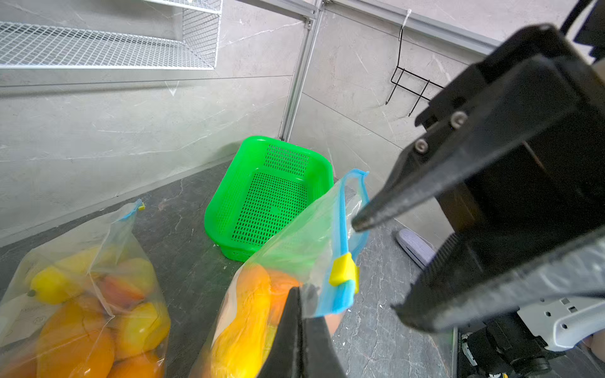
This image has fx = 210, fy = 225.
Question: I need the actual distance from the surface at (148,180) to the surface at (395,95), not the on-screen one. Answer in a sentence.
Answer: The surface at (148,180) and the surface at (395,95) sit about 72.0 cm from each other.

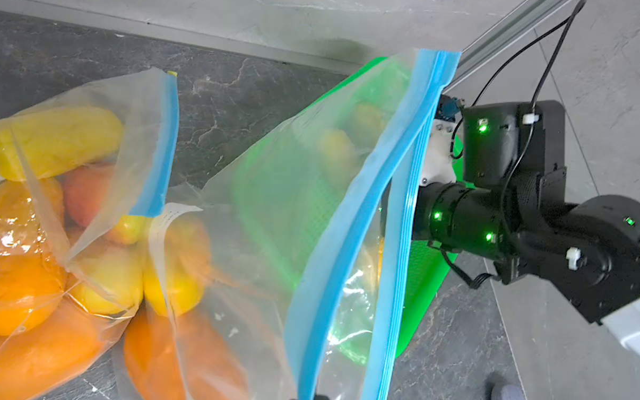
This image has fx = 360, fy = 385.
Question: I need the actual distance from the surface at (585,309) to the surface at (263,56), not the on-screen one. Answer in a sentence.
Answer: The surface at (585,309) and the surface at (263,56) sit about 49.2 cm from each other.

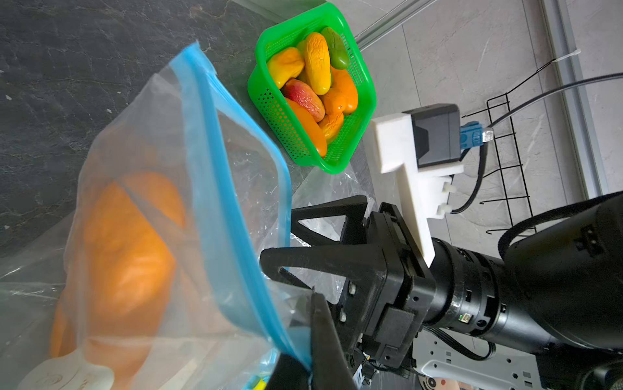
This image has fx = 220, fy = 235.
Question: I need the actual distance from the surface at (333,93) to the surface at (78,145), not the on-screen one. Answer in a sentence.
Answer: The surface at (333,93) and the surface at (78,145) sit about 45.5 cm from each other.

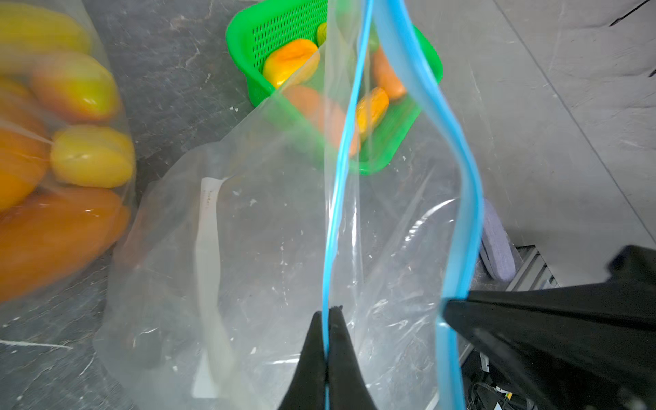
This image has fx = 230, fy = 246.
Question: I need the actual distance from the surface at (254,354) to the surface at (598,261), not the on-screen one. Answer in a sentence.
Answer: The surface at (254,354) and the surface at (598,261) sit about 69.9 cm from each other.

